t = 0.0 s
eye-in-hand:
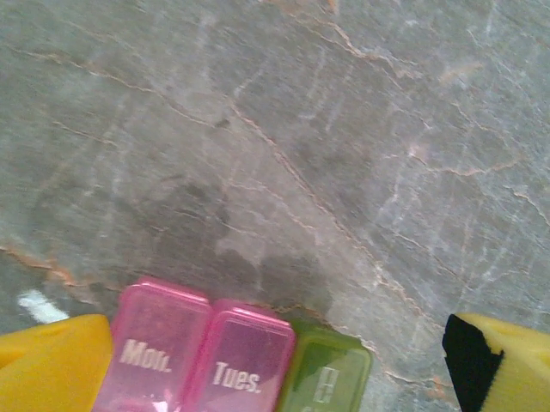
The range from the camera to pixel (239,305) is 4.6 inches.
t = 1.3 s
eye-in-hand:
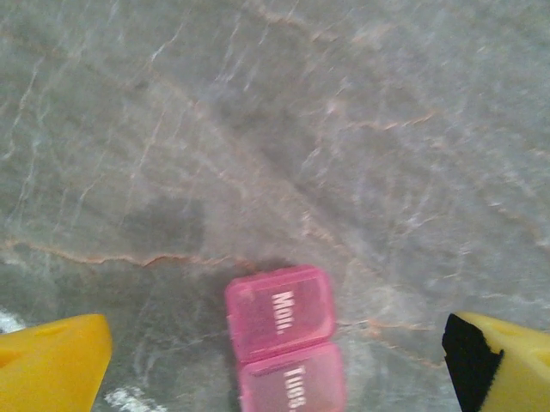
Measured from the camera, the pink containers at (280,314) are 4.9 inches away.
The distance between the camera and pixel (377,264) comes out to 6.4 inches.
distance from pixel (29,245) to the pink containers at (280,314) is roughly 3.7 inches
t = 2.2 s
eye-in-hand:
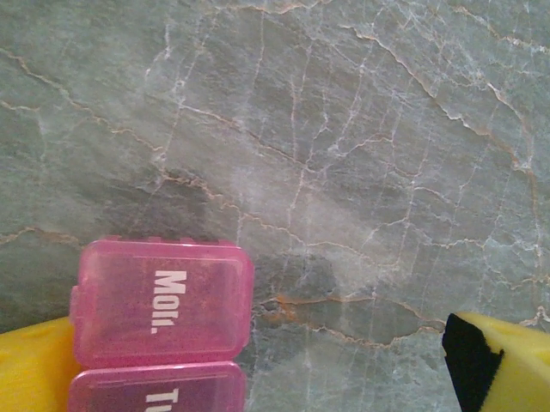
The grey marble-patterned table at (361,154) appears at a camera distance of 4.8 inches.
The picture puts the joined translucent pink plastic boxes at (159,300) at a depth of 3.0 inches.
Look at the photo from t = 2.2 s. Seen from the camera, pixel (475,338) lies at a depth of 3.0 inches.
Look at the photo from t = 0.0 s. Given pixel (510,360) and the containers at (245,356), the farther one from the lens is the containers at (245,356).
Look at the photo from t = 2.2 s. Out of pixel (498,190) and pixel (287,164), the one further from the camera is pixel (498,190).
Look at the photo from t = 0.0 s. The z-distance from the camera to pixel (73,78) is 4.7 inches.
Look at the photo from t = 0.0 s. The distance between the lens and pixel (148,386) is 4.1 inches.
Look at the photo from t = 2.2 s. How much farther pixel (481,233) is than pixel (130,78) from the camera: 1.7 inches.
